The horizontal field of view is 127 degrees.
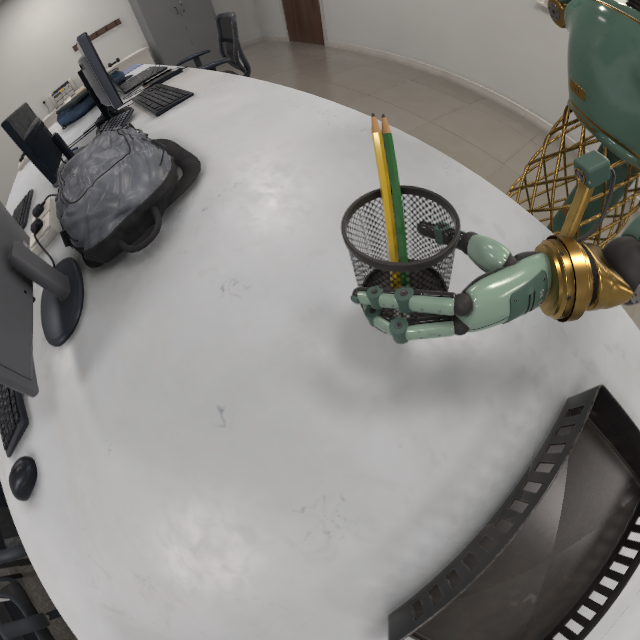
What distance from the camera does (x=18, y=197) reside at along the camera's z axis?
2.394 feet

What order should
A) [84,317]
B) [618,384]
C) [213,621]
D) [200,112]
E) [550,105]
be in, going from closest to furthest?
1. [213,621]
2. [618,384]
3. [84,317]
4. [200,112]
5. [550,105]

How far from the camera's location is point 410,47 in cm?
188.0

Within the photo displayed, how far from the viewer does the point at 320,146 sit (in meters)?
0.458

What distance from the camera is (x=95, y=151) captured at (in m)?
0.379

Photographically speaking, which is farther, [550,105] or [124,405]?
[550,105]

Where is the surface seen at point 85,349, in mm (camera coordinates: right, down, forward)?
(-378, 48, 359)

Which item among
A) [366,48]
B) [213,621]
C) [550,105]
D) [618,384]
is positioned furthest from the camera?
[366,48]

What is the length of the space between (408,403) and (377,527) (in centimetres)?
13.8

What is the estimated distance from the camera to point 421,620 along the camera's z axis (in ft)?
0.489

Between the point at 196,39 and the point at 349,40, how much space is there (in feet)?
6.584

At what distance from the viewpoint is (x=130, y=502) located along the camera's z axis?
26.7 centimetres

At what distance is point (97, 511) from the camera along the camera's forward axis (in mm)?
261

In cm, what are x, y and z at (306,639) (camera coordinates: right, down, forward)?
(-1.6, 36.9, 18.7)

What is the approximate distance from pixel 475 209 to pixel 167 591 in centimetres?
68.8

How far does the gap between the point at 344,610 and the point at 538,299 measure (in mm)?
357

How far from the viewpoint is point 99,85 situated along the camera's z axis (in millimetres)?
497

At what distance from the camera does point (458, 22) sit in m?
1.315

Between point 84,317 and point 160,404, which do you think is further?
point 84,317

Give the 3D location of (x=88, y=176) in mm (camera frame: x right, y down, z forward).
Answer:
(-400, -248, 344)

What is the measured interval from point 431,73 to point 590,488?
3.282 meters

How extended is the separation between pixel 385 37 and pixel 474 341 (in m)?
3.448

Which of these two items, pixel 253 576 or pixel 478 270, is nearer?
pixel 253 576
